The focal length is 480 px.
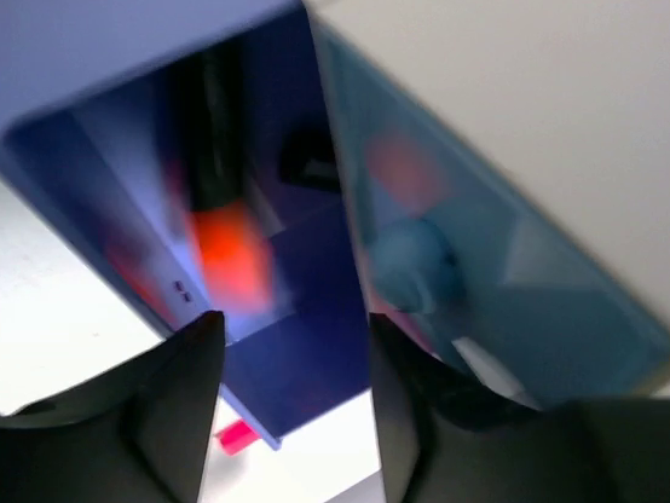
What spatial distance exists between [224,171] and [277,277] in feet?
0.339

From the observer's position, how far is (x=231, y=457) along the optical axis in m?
0.447

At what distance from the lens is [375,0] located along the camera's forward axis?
0.094 meters

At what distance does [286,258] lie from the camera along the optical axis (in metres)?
0.267

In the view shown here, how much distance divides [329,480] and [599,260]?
71.4 cm

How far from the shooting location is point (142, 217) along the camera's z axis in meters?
0.197

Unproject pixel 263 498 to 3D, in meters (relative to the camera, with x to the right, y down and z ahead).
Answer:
(-0.094, 0.322, 0.599)

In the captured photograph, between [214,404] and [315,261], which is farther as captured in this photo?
[315,261]

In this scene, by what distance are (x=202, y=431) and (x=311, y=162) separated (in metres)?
0.123

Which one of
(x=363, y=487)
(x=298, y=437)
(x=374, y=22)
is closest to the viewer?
(x=374, y=22)

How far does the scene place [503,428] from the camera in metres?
0.044

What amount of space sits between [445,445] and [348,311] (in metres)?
0.239

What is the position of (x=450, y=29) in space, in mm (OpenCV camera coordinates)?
(21, -40, 89)

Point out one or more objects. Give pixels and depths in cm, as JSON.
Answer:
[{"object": "orange-capped highlighter", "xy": [220, 204], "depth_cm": 19.6}]

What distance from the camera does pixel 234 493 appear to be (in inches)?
20.67

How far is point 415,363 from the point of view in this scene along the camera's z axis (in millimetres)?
99

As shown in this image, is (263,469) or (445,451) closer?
(445,451)

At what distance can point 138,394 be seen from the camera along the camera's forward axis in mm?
79
